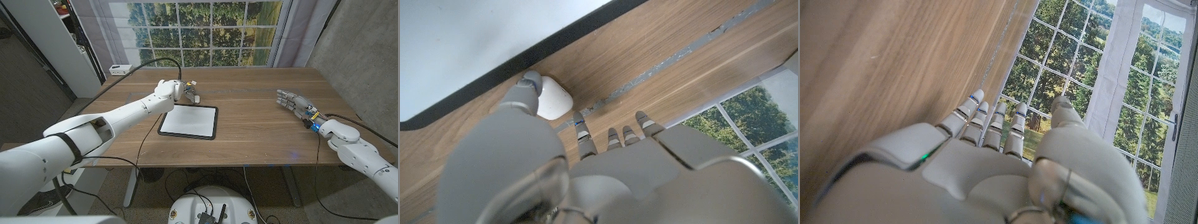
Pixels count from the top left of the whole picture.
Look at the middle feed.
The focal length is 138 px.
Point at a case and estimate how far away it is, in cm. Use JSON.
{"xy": [554, 98], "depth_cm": 15.7}
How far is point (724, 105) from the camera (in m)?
0.38
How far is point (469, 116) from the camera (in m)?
0.16
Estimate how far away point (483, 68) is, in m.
0.11
